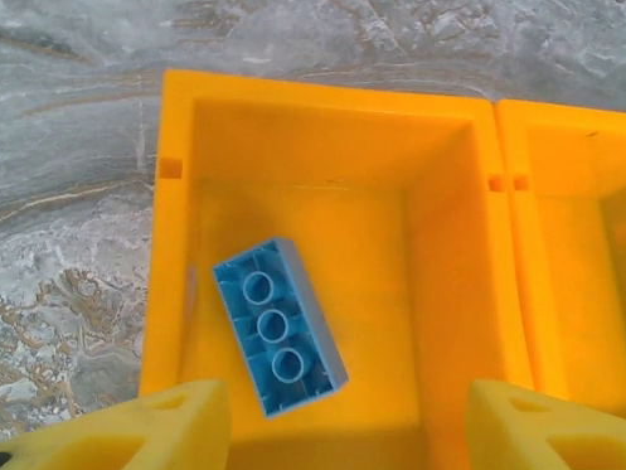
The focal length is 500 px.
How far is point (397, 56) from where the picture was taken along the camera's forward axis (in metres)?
0.275

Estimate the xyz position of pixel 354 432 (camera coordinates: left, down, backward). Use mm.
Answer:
(-18, 85, -214)

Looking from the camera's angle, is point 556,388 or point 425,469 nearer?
point 556,388

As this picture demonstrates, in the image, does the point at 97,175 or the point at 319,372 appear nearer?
the point at 319,372

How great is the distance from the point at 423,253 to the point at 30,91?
0.195 m

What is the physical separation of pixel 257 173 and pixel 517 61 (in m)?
0.183

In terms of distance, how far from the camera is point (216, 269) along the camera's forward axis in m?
0.197

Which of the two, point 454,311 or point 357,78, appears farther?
point 357,78

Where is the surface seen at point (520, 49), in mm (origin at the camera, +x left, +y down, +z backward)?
(-129, -115, -295)

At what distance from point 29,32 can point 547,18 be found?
298 mm

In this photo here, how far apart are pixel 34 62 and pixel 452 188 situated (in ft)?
0.661

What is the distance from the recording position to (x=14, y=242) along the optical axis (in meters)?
0.214

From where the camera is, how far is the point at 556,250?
0.257 meters

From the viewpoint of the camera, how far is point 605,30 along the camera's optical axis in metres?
0.314

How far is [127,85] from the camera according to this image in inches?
9.51

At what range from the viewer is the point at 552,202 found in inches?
10.21

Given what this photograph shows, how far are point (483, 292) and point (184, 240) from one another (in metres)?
0.102

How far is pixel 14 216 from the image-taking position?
0.711 feet

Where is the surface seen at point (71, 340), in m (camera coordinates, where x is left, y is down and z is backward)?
(0.099, 0.043, -0.208)

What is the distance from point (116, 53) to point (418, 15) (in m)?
0.170

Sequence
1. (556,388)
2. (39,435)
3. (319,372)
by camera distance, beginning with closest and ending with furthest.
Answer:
(39,435) → (556,388) → (319,372)

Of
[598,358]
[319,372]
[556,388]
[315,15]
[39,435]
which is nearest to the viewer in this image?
[39,435]

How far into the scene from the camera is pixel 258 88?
167 millimetres
